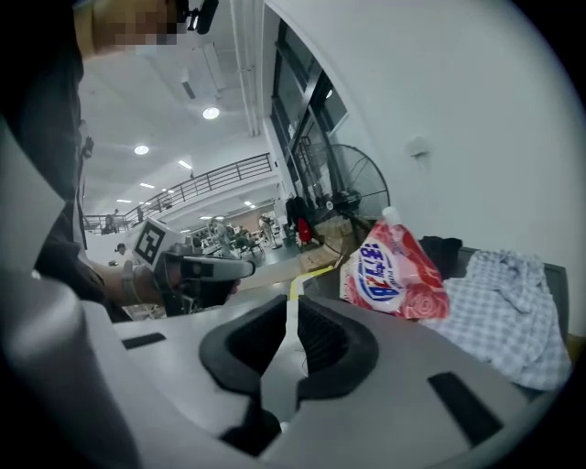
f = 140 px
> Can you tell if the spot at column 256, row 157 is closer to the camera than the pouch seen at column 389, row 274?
No.
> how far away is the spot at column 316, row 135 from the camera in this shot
202.5 centimetres.
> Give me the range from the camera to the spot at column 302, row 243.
351.2 centimetres.
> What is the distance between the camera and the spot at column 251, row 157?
480.4 centimetres.
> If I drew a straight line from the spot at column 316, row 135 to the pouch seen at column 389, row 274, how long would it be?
246.6 centimetres.
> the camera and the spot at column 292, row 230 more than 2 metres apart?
Yes.
